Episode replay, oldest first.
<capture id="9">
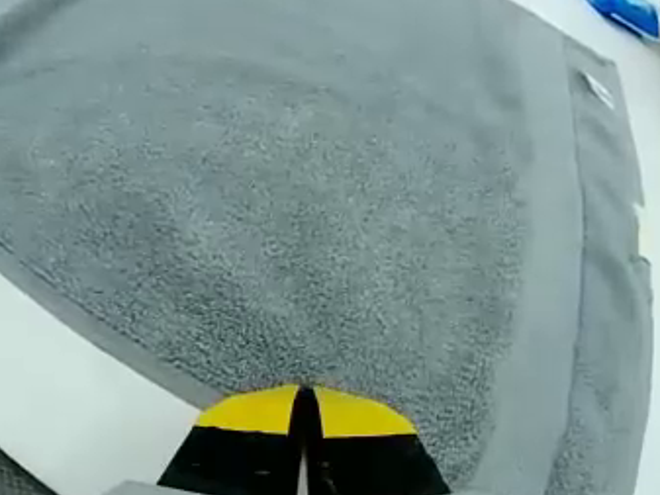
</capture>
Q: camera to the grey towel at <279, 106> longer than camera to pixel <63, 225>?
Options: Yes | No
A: Yes
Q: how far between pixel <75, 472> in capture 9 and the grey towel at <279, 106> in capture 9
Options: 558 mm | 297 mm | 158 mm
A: 158 mm
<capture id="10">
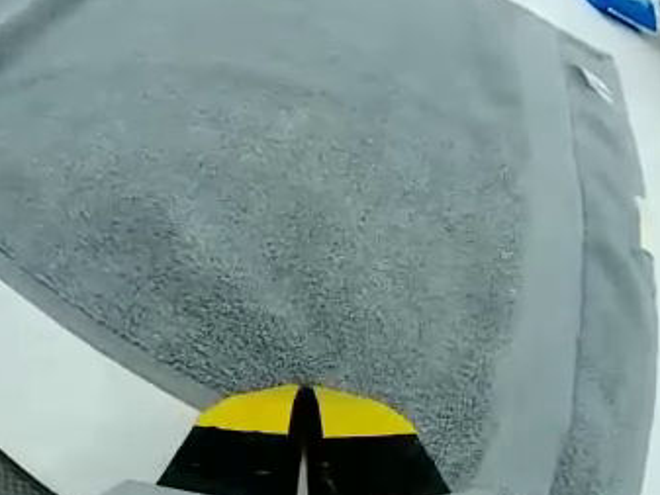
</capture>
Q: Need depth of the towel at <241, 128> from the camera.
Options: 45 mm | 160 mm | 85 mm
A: 160 mm
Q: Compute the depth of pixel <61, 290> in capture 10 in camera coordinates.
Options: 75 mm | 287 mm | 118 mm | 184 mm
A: 118 mm
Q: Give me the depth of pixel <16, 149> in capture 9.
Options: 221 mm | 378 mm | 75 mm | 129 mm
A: 129 mm
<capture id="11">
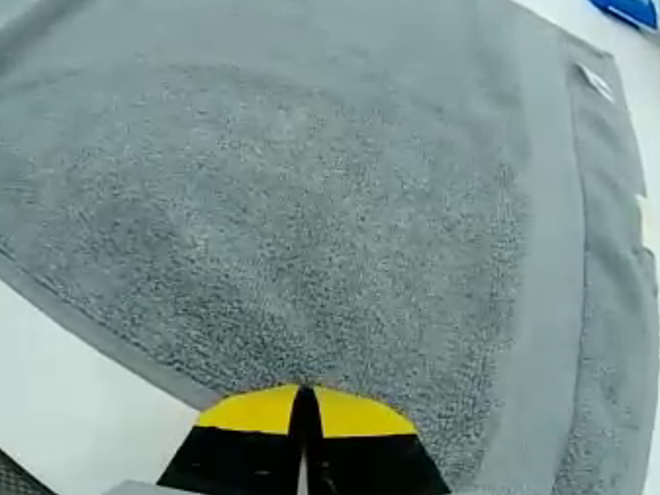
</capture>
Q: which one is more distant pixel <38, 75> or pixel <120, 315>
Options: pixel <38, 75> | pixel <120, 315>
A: pixel <38, 75>
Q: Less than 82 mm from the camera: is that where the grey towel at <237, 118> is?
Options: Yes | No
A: No
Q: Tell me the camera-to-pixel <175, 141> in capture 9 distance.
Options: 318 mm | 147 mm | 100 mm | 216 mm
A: 147 mm
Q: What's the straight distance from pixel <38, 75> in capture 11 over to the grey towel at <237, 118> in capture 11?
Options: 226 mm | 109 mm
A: 109 mm
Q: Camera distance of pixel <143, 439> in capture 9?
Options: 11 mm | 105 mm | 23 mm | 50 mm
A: 105 mm
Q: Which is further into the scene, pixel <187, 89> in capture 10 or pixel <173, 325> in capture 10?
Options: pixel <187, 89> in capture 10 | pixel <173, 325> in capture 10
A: pixel <187, 89> in capture 10
